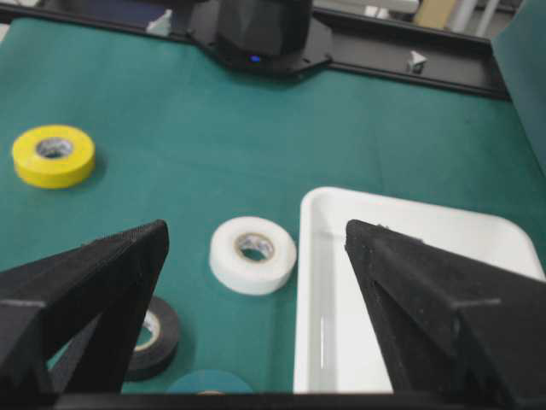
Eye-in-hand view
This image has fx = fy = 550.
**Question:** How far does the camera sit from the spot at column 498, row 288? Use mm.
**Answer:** 93 mm

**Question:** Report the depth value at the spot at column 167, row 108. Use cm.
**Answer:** 63.7 cm

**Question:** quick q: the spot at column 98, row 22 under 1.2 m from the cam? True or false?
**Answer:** True

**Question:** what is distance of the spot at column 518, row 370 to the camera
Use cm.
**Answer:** 7.8 cm

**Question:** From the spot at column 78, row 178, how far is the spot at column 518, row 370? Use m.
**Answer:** 0.498 m

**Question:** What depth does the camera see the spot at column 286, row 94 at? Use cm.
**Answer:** 70.3 cm

